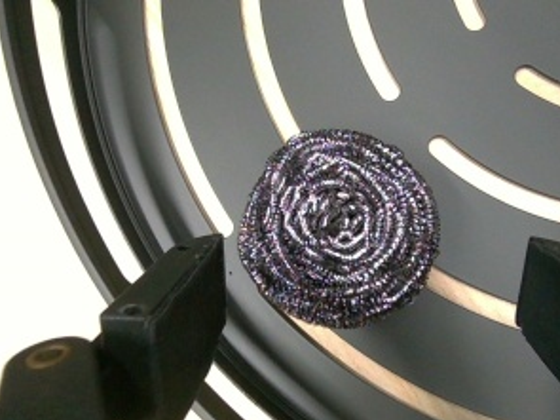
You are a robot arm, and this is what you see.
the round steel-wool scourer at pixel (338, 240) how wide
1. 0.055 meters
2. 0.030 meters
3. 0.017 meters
1
